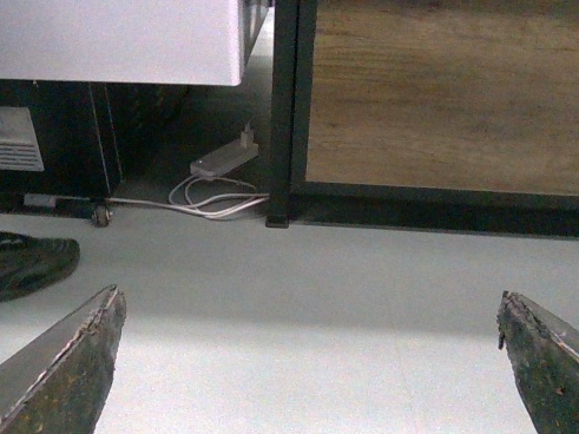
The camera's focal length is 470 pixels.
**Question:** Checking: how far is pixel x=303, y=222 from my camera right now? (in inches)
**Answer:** Around 42.6 inches.

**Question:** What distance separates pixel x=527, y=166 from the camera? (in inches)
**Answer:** Pixel x=527, y=166 sits about 38.0 inches away.

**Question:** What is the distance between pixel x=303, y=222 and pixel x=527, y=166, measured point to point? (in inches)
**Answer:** They're about 18.8 inches apart.

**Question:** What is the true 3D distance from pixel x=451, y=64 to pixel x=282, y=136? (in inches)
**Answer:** Best guess: 13.3 inches.

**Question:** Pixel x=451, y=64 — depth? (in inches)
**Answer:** 33.6 inches from the camera.

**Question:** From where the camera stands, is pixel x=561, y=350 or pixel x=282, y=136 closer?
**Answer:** Looks like pixel x=561, y=350.

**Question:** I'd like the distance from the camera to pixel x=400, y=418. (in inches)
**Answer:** Its depth is about 27.4 inches.

